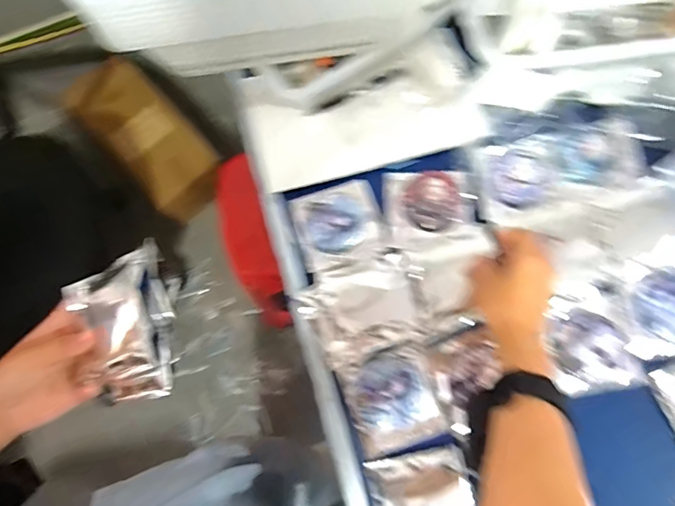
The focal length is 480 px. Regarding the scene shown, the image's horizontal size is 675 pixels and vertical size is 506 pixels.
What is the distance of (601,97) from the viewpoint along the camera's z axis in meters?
0.574

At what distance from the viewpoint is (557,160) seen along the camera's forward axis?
1.848 ft

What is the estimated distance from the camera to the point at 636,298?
527 millimetres

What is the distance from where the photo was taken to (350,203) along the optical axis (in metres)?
0.582

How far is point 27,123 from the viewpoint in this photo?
1.472 m

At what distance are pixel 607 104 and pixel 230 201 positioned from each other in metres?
0.674

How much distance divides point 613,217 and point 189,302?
3.576 feet

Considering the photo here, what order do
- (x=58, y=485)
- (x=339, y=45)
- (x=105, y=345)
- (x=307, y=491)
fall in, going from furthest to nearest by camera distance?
(x=58, y=485), (x=307, y=491), (x=339, y=45), (x=105, y=345)

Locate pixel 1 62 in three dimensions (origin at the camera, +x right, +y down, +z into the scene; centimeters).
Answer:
(-91.8, -52.2, 127.5)

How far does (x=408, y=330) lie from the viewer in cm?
51.5

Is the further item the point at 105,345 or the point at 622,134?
the point at 622,134

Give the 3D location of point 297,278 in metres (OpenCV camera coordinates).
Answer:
(-0.047, 0.030, 0.571)

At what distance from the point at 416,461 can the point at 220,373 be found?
0.874m

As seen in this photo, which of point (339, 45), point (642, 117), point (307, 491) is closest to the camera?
point (339, 45)

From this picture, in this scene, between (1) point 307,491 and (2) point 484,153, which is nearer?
(2) point 484,153

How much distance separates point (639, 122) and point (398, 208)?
11.87 inches

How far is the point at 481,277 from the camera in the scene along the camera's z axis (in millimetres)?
477

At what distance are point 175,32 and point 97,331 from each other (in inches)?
10.64

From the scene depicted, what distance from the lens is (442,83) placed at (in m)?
0.615

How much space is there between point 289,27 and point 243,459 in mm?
527

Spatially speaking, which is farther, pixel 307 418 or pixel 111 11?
pixel 307 418

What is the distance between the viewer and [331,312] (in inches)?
21.34

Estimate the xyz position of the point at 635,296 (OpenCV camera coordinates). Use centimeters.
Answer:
(32.8, 4.6, 52.8)
